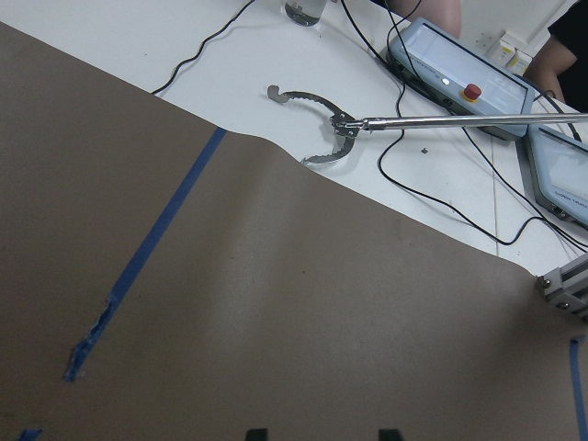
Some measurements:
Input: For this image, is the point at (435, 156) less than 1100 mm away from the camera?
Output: Yes.
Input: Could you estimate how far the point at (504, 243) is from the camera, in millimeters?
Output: 639 mm.
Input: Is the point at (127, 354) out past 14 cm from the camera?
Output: Yes.
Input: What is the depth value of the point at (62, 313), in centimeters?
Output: 27.4 cm.
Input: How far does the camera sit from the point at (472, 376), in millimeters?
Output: 357 mm.
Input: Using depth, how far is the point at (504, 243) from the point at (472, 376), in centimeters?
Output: 34.2 cm.
